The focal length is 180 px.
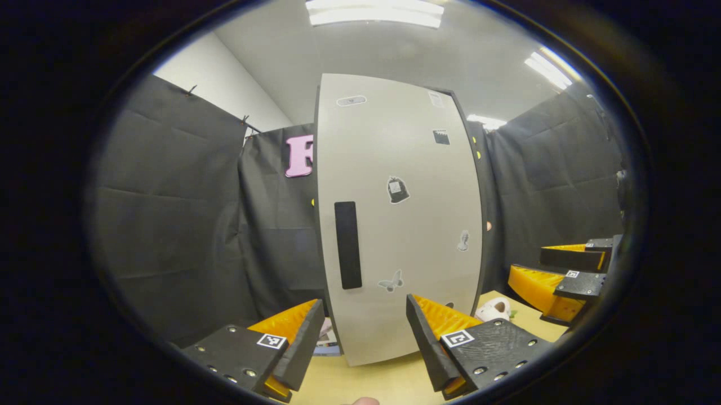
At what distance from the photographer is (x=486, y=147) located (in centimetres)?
32.9

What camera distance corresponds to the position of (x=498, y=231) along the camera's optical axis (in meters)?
0.296

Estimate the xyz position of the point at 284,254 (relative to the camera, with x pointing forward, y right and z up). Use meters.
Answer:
(0.244, -0.112, -0.083)

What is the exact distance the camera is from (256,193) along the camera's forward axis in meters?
0.260

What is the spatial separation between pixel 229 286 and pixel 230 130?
304 mm

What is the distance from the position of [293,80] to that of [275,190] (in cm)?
52.2

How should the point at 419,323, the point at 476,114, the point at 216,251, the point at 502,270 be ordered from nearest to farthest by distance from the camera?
the point at 419,323 → the point at 216,251 → the point at 502,270 → the point at 476,114

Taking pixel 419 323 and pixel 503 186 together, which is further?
pixel 503 186

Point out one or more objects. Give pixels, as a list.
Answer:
- slim black rectangular handle [347,244]
- light wooden tabletop [388,383]
- tall pale-grey matte cabinet door [417,169]
- grey butterfly sticker [392,283]

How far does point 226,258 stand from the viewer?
0.672ft

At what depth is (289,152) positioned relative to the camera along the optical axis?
11.36 inches

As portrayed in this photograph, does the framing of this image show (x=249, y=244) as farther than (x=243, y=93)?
No

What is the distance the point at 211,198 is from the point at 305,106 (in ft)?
2.112

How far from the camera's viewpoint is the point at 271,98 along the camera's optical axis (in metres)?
0.522

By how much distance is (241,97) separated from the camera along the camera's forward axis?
347mm

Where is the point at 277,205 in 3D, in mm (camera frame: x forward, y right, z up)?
(263, -129, 1)

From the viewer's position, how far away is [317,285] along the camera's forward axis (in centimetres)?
23.8

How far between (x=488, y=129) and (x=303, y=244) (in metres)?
0.503
